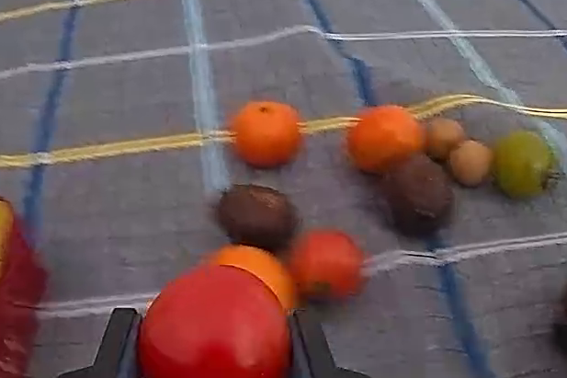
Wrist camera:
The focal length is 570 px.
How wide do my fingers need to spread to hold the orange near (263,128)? Roughly 3.9 cm.
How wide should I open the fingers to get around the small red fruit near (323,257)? Roughly 3.2 cm.
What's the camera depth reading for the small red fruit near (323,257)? Roughly 23.8 cm.
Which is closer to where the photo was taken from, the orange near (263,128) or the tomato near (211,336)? The tomato.
